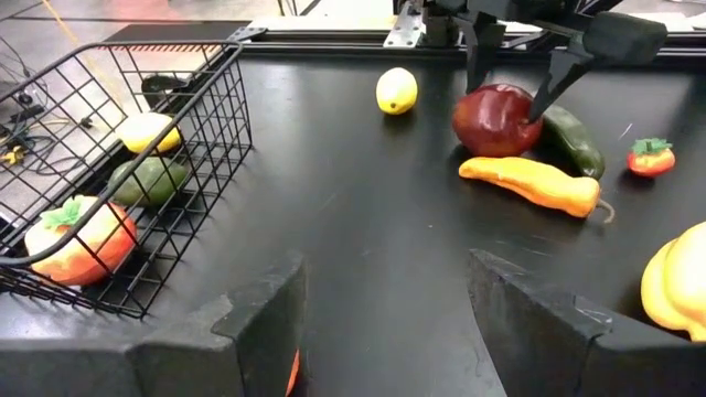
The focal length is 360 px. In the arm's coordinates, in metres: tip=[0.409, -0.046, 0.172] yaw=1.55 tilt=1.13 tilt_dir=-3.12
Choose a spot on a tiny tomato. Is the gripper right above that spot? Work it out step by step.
Tiny tomato: pixel (651, 158)
Where the gripper would land: below the picture
Error right in the picture ≈ 0.250 m
Error up in the picture ≈ 0.194 m
Picture right, in the arm's axes = (cos(yaw), sin(yaw)) = (cos(1.55), sin(1.55)) = (0.021, 1.000)
Picture up, in the arm's axes = (-sin(yaw), cos(yaw)) = (-1.000, 0.021)
Move = error right × picture right + error up × picture up = 0.250 × (0.021, 1.000) + 0.194 × (-1.000, 0.021) = (-0.189, 0.254) m
Goal = tip + move = (0.409, -0.046) + (-0.189, 0.254) = (0.220, 0.208) m
Distance to move = √((-0.189)² + 0.254²) = 0.317 m
Lined up (within 0.02 m)? 0.317 ≥ 0.02, so no
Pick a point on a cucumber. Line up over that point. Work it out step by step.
Cucumber: pixel (574, 139)
Where the gripper would land: below the picture
Error right in the picture ≈ 0.193 m
Error up in the picture ≈ 0.226 m
Picture right, in the arm's axes = (cos(yaw), sin(yaw)) = (cos(1.55), sin(1.55)) = (0.021, 1.000)
Picture up, in the arm's axes = (-sin(yaw), cos(yaw)) = (-1.000, 0.021)
Move = error right × picture right + error up × picture up = 0.193 × (0.021, 1.000) + 0.226 × (-1.000, 0.021) = (-0.222, 0.198) m
Goal = tip + move = (0.409, -0.046) + (-0.222, 0.198) = (0.187, 0.152) m
Distance to move = √((-0.222)² + 0.198²) = 0.297 m
Lined up before the move (within 0.02 m)? 0.297 ≥ 0.02, so no
